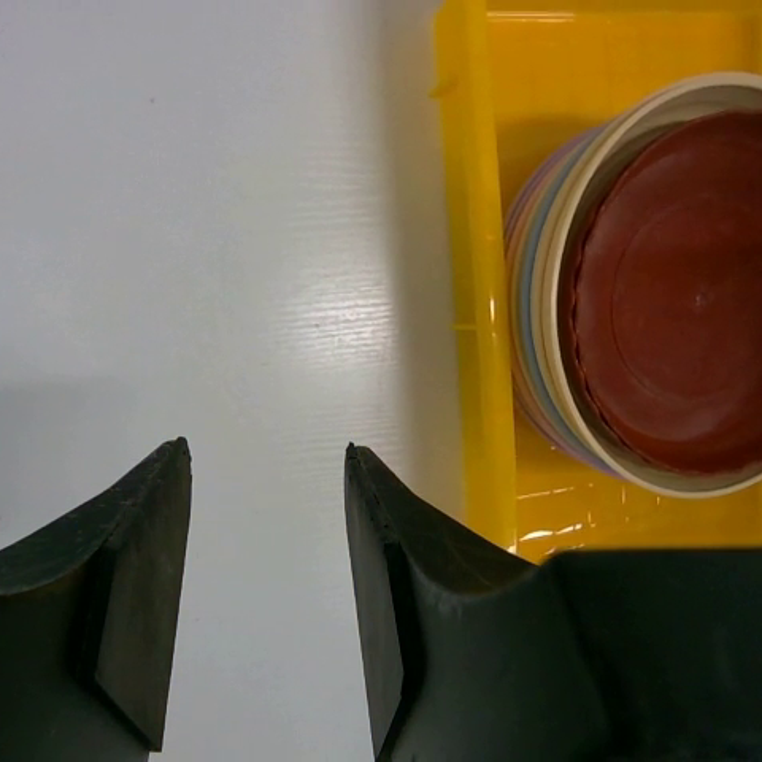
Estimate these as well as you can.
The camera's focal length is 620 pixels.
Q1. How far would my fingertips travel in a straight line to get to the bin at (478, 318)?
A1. 18.7 cm

